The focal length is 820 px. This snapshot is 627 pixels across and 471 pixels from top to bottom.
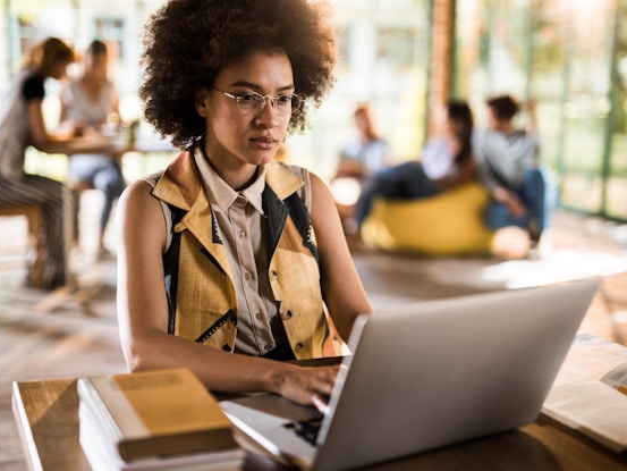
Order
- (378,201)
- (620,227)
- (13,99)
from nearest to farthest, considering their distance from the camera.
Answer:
(13,99)
(378,201)
(620,227)

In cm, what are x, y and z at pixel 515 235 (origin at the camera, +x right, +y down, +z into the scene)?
(167, 0, 682)

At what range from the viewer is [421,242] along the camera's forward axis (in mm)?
5946

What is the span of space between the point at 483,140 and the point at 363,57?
3209 mm

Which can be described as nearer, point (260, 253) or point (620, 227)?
point (260, 253)

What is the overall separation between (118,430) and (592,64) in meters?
7.30

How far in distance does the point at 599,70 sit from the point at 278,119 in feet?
20.9

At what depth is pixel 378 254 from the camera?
19.9 feet

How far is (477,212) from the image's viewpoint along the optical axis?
586 centimetres

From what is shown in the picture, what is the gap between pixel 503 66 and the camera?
866cm

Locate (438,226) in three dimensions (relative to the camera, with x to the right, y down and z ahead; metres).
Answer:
(0.89, -0.06, 5.87)

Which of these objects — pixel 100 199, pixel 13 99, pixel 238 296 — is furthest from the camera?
pixel 100 199

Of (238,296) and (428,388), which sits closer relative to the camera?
(428,388)

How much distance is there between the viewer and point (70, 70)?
737cm

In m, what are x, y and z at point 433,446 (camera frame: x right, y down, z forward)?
(0.17, 0.30, 1.16)

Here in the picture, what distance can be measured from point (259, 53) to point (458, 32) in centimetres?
760

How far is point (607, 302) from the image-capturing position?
4.80 m

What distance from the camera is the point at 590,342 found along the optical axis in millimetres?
1698

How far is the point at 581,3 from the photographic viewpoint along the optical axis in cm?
756

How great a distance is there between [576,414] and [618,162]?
643 cm

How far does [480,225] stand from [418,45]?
12.3ft

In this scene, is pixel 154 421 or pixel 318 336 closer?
pixel 154 421

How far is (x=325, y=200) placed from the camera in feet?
6.16
